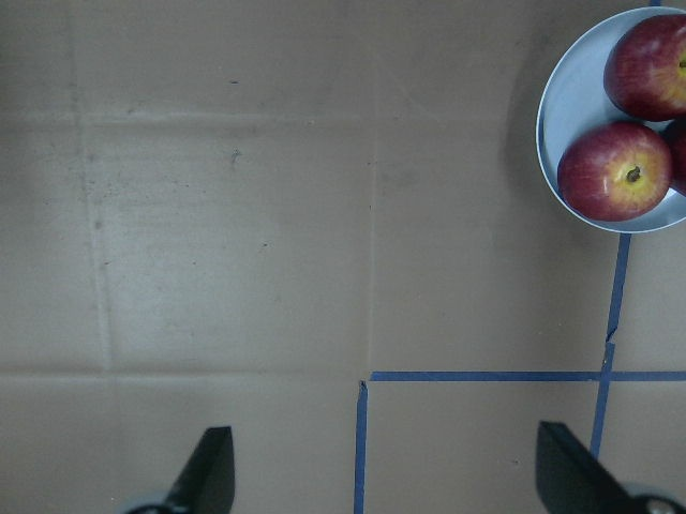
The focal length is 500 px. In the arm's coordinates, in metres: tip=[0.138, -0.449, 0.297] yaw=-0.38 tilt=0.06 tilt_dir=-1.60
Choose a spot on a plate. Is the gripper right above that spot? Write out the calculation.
Plate: at (575, 106)
Where the gripper would land: (354, 270)
Error right in the image ≈ 0.191 m
Error up in the image ≈ 0.140 m
Image right, in the arm's axes = (cos(yaw), sin(yaw)) = (cos(-0.38), sin(-0.38)) = (0.929, -0.371)
Image up, in the arm's axes = (-sin(yaw), cos(yaw)) = (0.371, 0.929)
Move = error right · image right + error up · image up = 0.191 · (0.929, -0.371) + 0.140 · (0.371, 0.929) = (0.229, 0.059) m
Goal = tip + move = (0.138, -0.449) + (0.229, 0.059) = (0.367, -0.390) m
Distance to move = √(0.229² + 0.059²) = 0.236 m
Lined up (within 0.02 m)? 0.236 ≥ 0.02, so no
